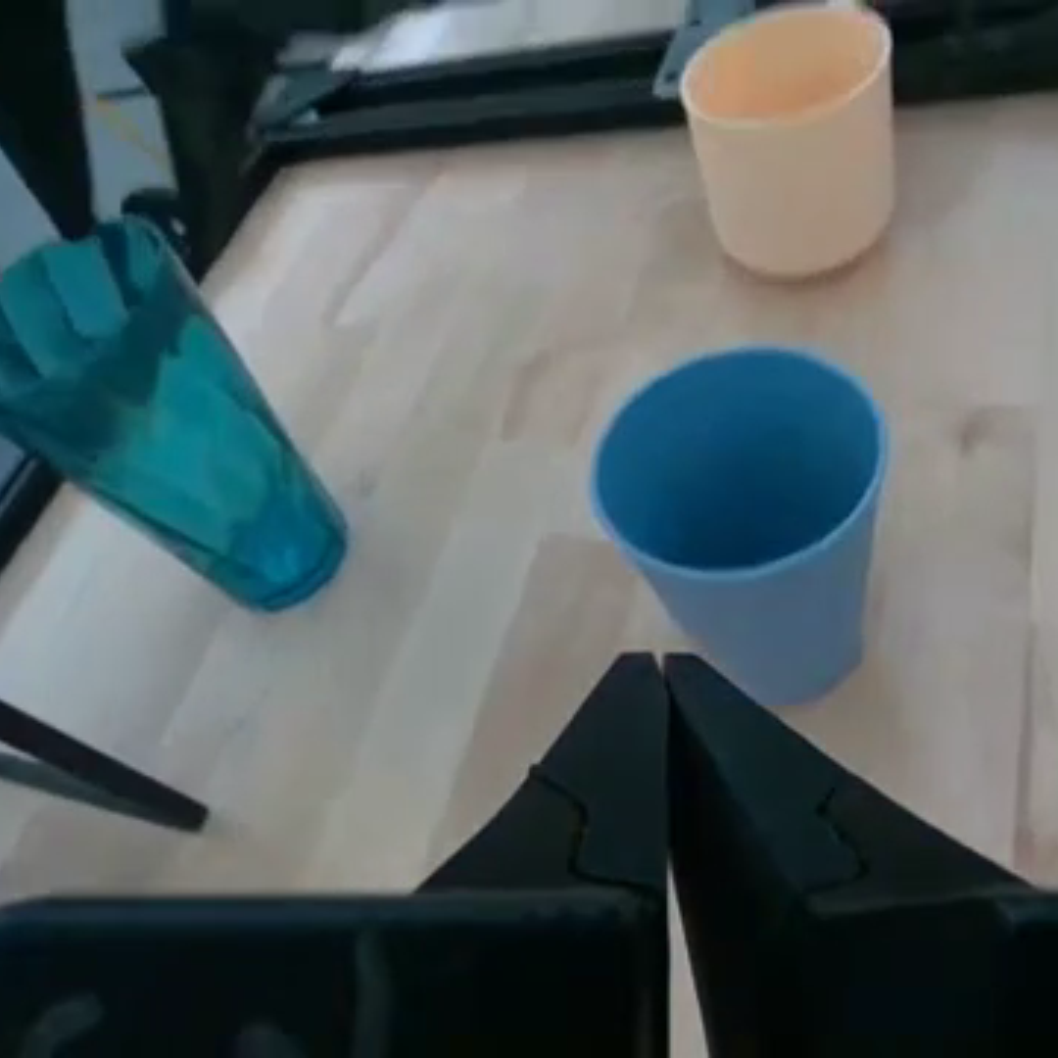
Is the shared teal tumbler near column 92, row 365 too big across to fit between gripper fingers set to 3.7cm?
yes
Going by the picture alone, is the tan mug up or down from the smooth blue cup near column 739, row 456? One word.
up
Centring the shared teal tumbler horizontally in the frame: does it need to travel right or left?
right
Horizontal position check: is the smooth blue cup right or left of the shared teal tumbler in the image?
right
